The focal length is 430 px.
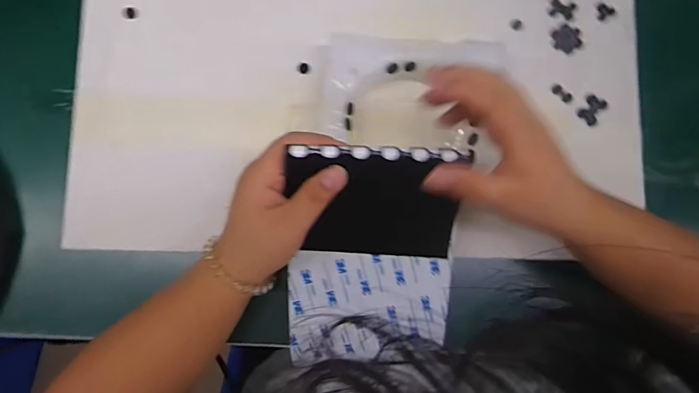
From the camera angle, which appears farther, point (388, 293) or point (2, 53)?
point (2, 53)

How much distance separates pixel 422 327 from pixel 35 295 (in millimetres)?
316

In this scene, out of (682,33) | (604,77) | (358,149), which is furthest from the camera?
(682,33)

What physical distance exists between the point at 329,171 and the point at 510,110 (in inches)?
4.59

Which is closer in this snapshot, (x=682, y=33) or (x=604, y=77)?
(x=604, y=77)

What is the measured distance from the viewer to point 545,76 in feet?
1.282

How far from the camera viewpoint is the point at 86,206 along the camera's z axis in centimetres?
35.4

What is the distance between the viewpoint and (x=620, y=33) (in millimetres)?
395

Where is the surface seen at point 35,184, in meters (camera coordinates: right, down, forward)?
(-0.270, -0.010, 0.371)

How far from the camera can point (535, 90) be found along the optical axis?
1.284 feet

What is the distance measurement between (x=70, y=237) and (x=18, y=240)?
0.050 meters

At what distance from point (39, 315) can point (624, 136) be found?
20.39 inches

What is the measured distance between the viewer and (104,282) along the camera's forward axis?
0.360m

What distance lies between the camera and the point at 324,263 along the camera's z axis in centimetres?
32.6

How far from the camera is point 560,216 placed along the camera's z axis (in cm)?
27.7

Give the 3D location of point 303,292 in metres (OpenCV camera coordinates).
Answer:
(-0.036, 0.074, 0.334)

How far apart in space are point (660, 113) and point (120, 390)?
2.369 feet

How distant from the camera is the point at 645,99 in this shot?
620mm

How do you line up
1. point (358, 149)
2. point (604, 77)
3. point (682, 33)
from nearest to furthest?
point (358, 149)
point (604, 77)
point (682, 33)

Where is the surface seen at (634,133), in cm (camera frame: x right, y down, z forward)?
(25.4, -5.6, 38.3)

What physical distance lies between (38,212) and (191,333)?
17.5cm

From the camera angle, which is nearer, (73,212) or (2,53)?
(73,212)

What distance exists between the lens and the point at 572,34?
397 mm
